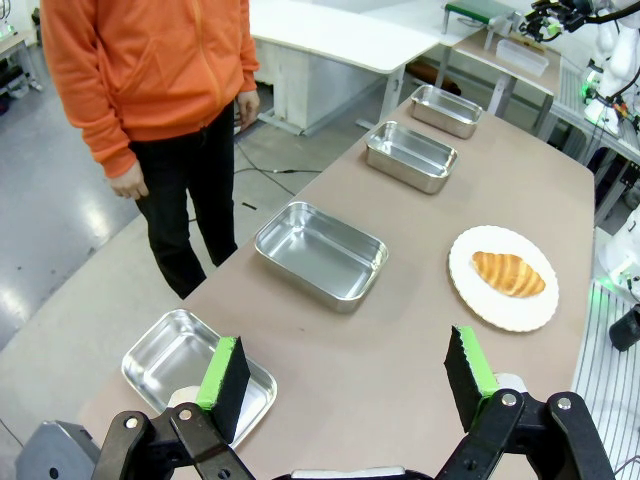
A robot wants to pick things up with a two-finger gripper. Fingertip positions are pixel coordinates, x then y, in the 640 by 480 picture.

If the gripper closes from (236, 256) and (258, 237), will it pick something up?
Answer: No

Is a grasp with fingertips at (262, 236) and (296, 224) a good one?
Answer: No

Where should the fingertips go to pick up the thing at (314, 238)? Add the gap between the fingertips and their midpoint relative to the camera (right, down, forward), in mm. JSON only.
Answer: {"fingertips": [[284, 295], [306, 273]], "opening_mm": 50, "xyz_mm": [-36, 57, 530]}

